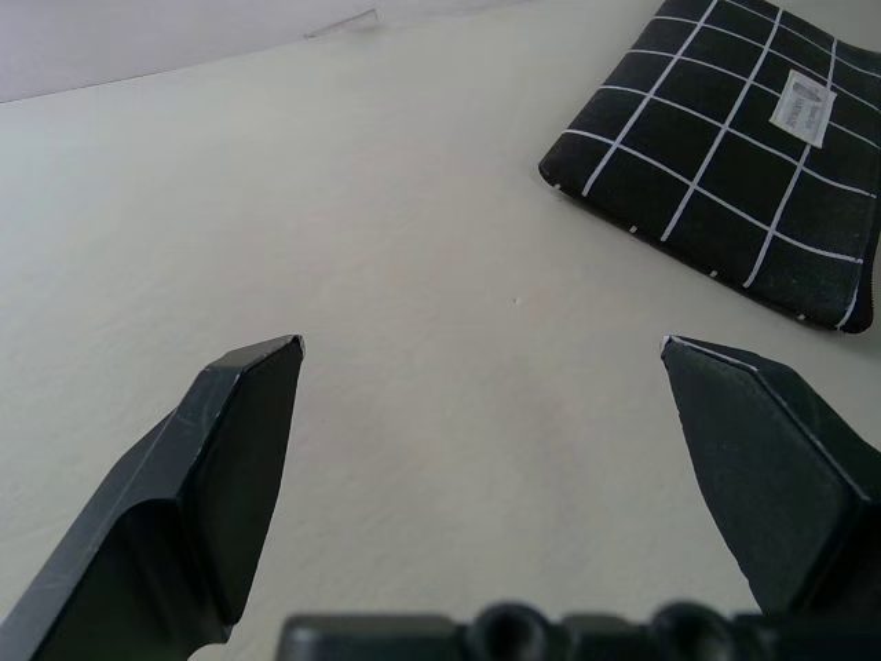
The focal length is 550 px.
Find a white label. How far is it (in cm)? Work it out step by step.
Location: (803, 110)
Opposite edges: (779, 98), (829, 118)
Span in pixels = sqrt((829 - 779)**2 + (118 - 98)**2) = 54 px
True span ~ 2.8 cm
Depth = focal length * true span / span in pixels = 550 * 2.8 / 54 = 28.5 cm
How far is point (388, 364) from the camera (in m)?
0.182
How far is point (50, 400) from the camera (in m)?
0.158
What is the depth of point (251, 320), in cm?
18.1
